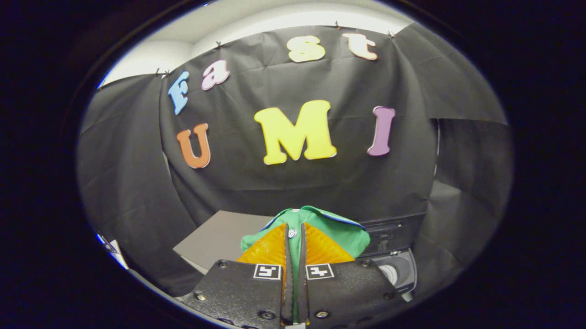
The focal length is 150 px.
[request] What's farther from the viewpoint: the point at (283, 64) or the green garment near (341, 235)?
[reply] The point at (283, 64) is deeper.
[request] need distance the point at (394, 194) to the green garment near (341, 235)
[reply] Approximately 81.5 centimeters.
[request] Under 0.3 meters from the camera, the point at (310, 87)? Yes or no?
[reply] No
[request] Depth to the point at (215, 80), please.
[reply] The camera is 61.4 centimeters from the point at (215, 80).
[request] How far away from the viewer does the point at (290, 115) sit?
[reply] About 64.0 centimeters.
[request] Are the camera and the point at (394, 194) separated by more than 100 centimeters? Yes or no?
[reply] No
